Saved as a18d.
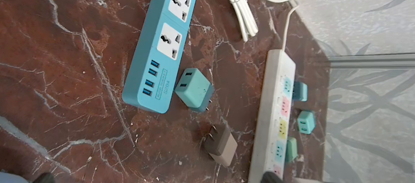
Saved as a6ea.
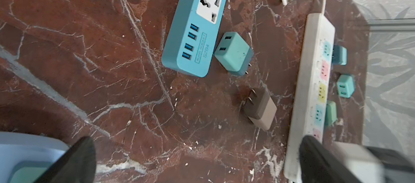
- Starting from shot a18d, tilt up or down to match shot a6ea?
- Down
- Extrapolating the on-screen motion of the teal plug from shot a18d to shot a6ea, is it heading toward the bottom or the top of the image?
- The top
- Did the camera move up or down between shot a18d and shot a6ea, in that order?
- Down
